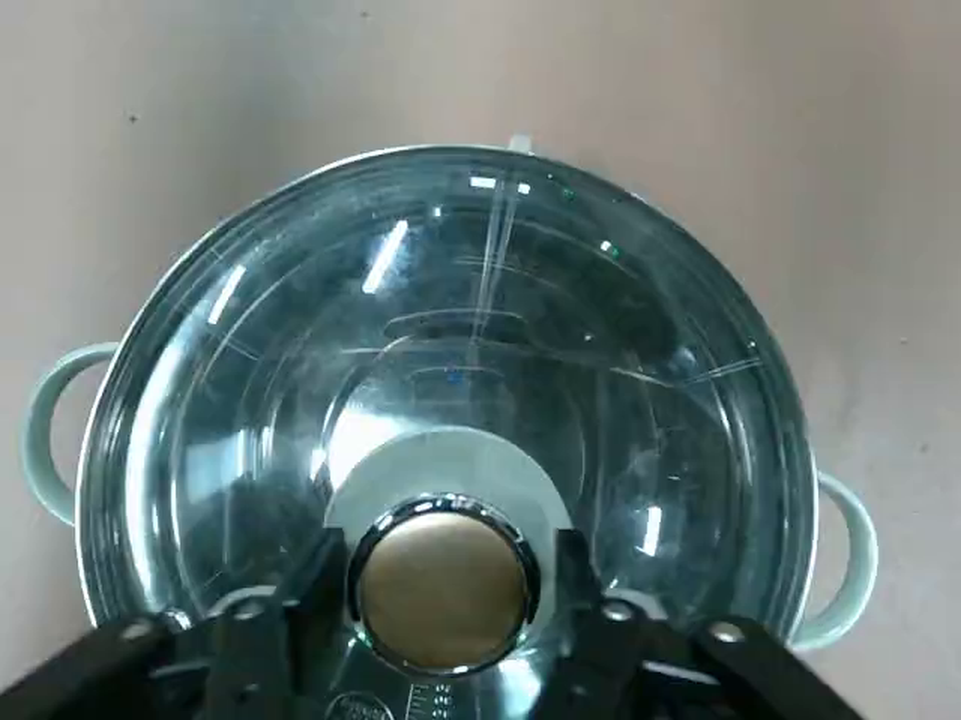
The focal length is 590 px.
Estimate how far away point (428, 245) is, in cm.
19.7
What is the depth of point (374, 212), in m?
0.189
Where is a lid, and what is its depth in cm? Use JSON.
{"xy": [505, 416], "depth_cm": 21.3}
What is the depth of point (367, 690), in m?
0.179
